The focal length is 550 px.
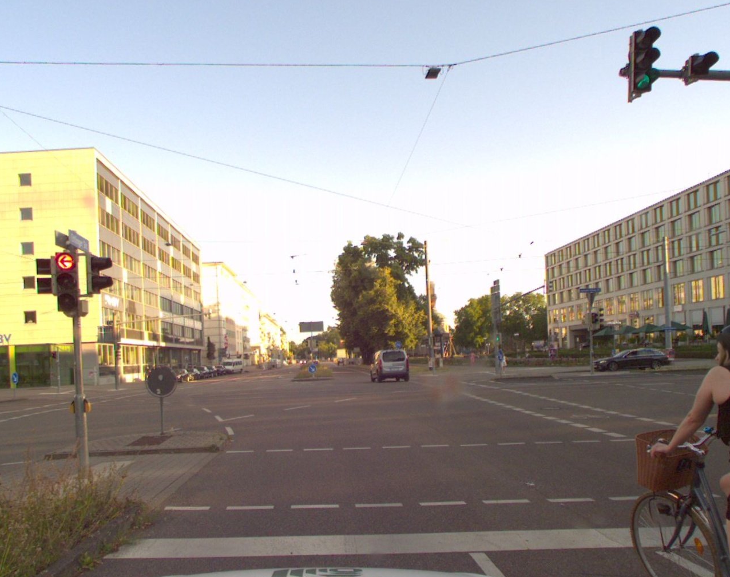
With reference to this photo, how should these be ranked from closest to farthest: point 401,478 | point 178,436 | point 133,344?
point 401,478
point 178,436
point 133,344

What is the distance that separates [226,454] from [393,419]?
5.91 metres

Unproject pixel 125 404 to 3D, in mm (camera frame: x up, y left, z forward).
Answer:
(-4760, 10018, 21810)

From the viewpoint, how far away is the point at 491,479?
7034 mm

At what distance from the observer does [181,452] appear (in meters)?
9.21

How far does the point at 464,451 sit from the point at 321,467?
8.79 feet

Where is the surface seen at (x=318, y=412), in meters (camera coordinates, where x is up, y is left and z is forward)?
(-3.56, 1.41, 15.73)

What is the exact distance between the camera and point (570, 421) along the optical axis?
12892mm

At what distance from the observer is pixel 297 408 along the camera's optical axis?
17.0 metres

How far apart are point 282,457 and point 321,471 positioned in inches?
54.9

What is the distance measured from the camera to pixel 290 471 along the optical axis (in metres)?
7.69

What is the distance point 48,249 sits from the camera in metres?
51.4

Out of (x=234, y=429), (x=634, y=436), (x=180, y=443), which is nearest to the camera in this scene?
(x=634, y=436)

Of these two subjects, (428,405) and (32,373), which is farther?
(32,373)

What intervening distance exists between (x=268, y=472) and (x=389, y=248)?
2419 inches

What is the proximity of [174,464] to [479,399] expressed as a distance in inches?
489

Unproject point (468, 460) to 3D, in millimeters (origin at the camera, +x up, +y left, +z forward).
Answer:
(-2592, -1534, 8386)

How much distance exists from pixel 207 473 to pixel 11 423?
39.8 ft

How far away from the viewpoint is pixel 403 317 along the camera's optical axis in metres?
57.4

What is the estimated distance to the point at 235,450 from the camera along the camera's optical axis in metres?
9.42

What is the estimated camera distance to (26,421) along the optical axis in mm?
16403

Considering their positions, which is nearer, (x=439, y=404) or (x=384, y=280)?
(x=439, y=404)
